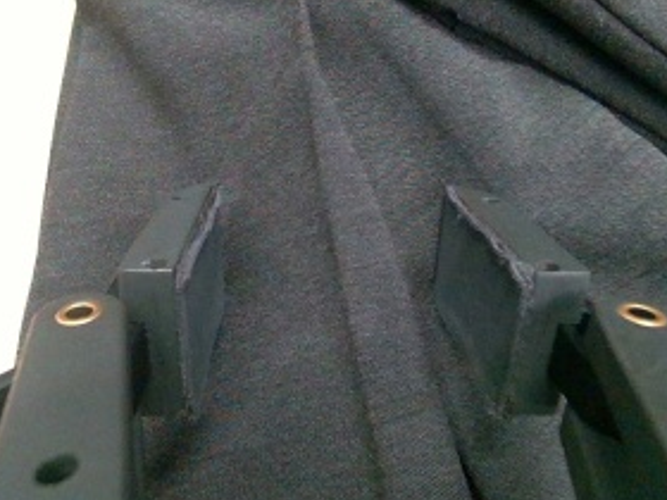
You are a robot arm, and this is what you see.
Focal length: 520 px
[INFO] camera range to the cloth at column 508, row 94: 13.3 centimetres.
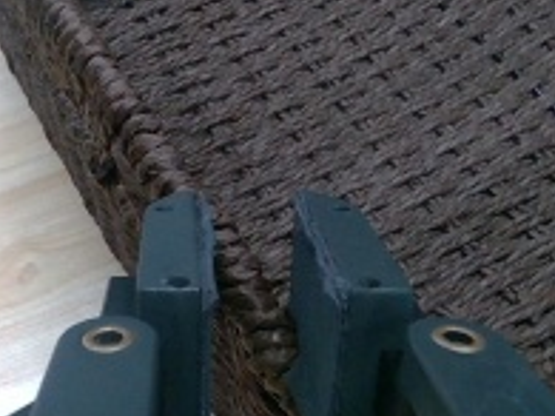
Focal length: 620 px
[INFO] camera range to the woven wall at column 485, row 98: 26.7 centimetres.
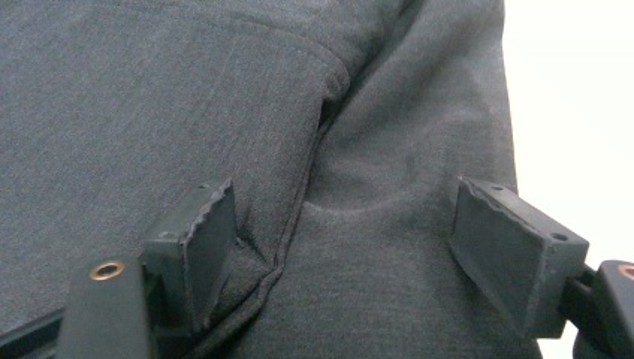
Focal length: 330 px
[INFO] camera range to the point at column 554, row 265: 6.2 centimetres.
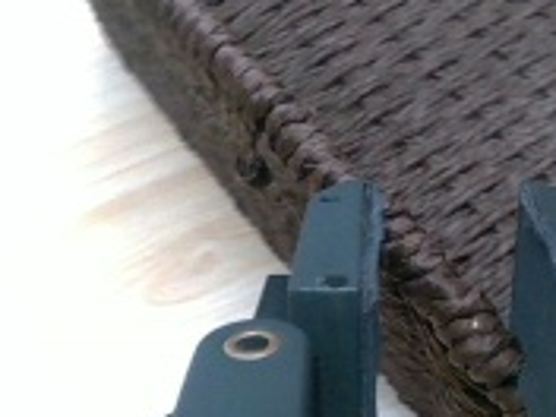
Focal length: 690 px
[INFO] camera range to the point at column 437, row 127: 23.5 centimetres.
